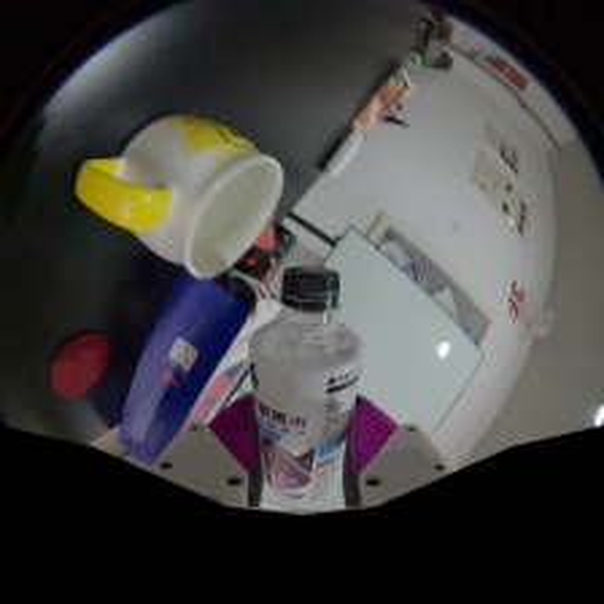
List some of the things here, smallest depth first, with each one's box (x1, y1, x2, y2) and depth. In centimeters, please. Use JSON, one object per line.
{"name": "white and yellow mug", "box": [76, 116, 283, 278], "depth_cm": 8.4}
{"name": "blue box", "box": [119, 272, 248, 466], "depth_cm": 26.8}

